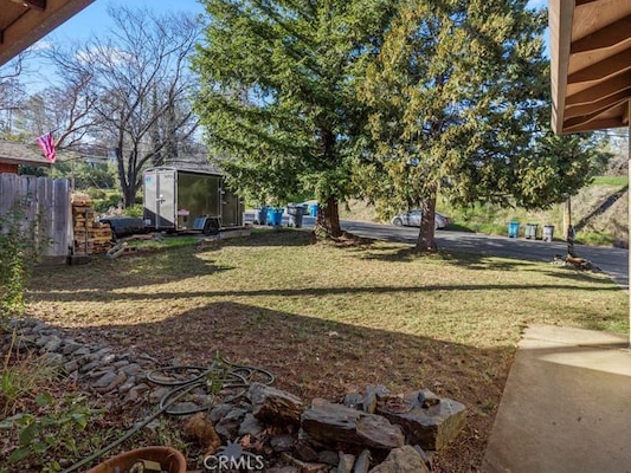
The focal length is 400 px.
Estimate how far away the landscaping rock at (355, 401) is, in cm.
242.1
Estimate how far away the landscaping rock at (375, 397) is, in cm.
238.3
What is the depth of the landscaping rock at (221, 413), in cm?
227.4
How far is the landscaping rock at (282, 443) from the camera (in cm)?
202.3
